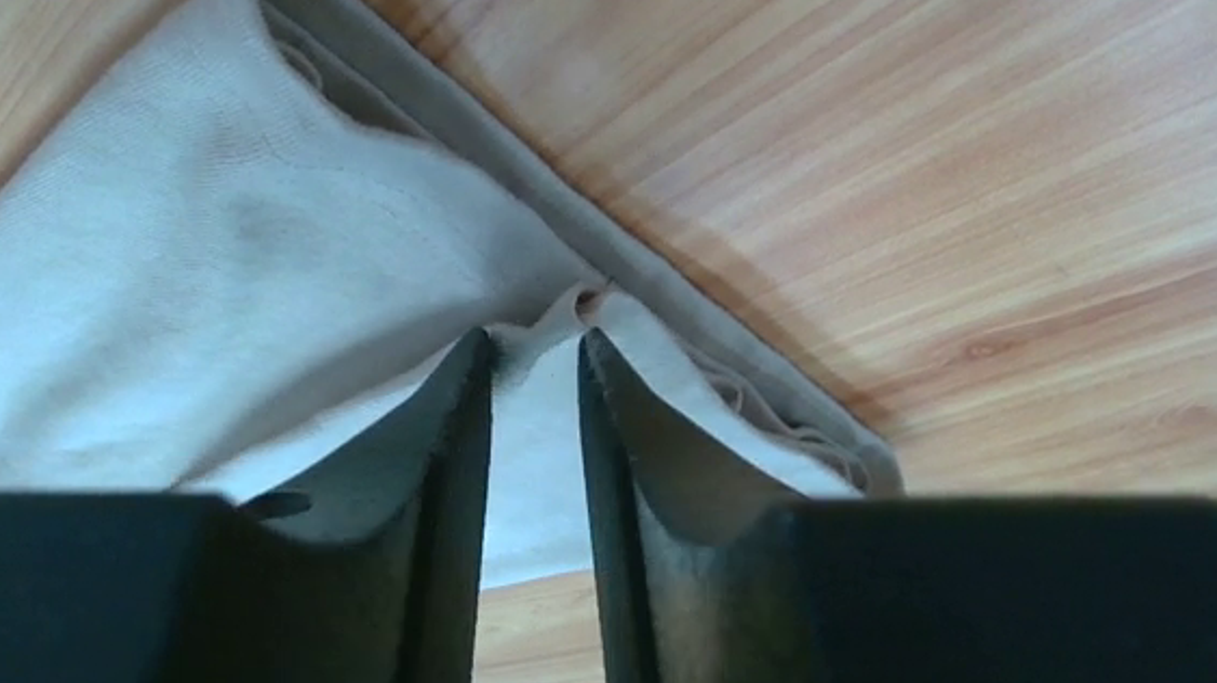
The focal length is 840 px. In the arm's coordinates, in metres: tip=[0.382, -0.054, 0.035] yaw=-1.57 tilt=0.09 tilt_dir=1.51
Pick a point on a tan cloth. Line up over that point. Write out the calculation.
Tan cloth: at (232, 262)
Spot straight below the gripper: (536, 337)
Offset right in the image ≈ -0.058 m
Offset up in the image ≈ 0.003 m
Image right, in the arm's axes = (cos(yaw), sin(yaw)) = (cos(-1.57), sin(-1.57)) = (0.001, -1.000)
Image up, in the arm's axes = (-sin(yaw), cos(yaw)) = (1.000, 0.001)
Move = offset right × image right + offset up × image up = -0.058 × (0.001, -1.000) + 0.003 × (1.000, 0.001) = (0.003, 0.058) m
New position = tip + move = (0.382, -0.054) + (0.003, 0.058) = (0.385, 0.004) m
Distance to move = √(0.003² + 0.058²) = 0.058 m
Already lined up (within 0.02 m)? 0.058 ≥ 0.02, so no
